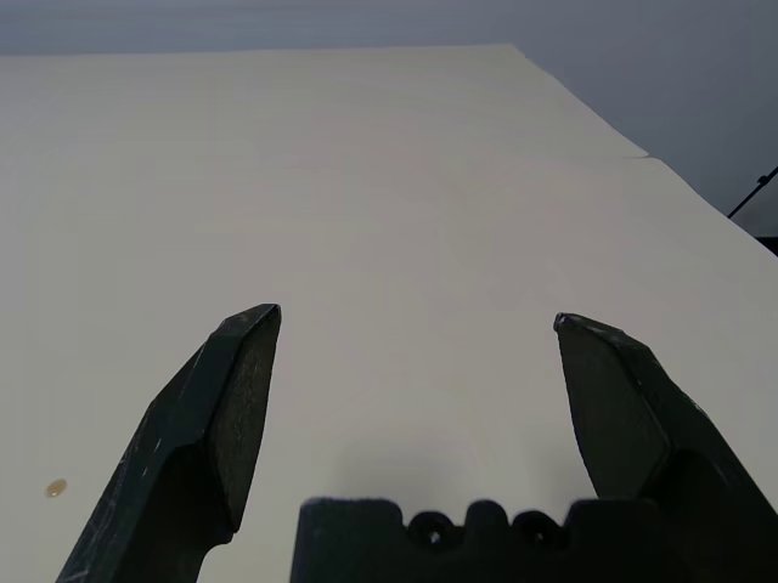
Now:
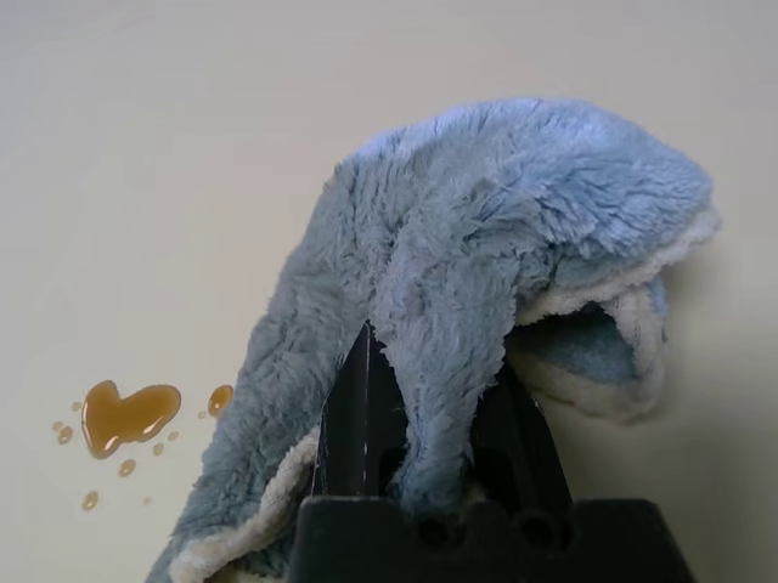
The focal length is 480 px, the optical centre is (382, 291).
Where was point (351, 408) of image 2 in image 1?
on the gripper
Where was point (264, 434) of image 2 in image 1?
out of view
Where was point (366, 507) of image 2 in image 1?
on the gripper
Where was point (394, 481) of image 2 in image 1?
out of view
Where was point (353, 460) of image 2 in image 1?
on the gripper
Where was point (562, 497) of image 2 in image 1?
on the gripper
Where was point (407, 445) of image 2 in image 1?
out of view
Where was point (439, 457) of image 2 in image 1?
out of view
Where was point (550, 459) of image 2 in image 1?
on the gripper
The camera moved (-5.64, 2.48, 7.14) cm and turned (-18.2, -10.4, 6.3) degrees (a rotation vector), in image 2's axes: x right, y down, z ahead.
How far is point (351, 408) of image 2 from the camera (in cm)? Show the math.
Same point in image 1: it moves with the camera, so can't triangulate
Depth by eye ≈ 8.7 cm
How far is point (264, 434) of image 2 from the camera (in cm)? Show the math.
Same point in image 1: out of view, so can't triangulate
Depth by eye ≈ 10.6 cm
